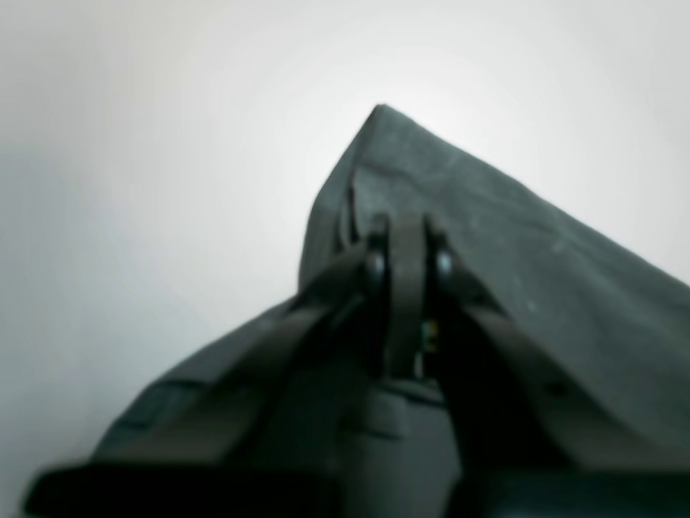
What depth does the camera see the surface at (105, 77) at? I need it in centimeters. The camera is 17.6 centimeters from the surface at (105, 77).
How far off is the surface at (658, 375) from the surface at (193, 281)? I need it in centimeters. Just about 20.8 centimeters.
Please tell me the depth of the surface at (410, 136) as seen from the camera. I need it in centimeters. 17.4 centimeters or so.
